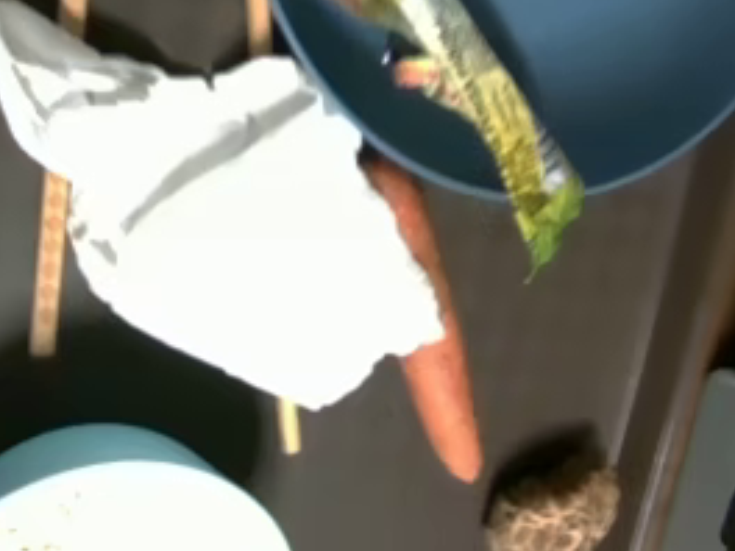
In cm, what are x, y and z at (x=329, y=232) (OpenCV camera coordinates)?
(-1.2, -1.3, 27.3)

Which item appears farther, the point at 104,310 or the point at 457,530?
the point at 457,530

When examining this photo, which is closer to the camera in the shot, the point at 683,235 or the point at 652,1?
the point at 652,1

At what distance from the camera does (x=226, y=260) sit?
0.272 metres

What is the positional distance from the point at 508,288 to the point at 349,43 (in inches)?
5.14

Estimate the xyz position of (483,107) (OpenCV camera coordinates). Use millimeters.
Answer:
(29, -43, 230)

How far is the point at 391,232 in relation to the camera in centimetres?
27.9

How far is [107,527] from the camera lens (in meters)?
0.291

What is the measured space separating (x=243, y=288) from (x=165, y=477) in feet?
0.222

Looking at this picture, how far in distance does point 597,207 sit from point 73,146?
0.200 m

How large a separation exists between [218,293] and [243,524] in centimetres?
7.4

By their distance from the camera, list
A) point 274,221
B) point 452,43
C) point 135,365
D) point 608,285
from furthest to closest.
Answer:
point 608,285 > point 135,365 > point 274,221 > point 452,43

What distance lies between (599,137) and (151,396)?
0.556 ft

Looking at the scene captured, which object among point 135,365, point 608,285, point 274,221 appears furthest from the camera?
point 608,285

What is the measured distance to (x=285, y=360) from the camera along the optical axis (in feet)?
0.955

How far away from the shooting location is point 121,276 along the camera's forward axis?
266mm

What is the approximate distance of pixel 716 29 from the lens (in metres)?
0.303

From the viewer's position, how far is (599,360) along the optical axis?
0.377 m

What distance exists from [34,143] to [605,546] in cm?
29.6

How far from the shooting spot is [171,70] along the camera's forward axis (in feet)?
0.866

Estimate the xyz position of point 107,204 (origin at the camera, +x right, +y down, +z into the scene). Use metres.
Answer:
(-0.076, -0.021, 0.257)

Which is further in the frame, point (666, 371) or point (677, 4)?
point (666, 371)

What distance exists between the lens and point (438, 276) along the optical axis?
0.984 feet
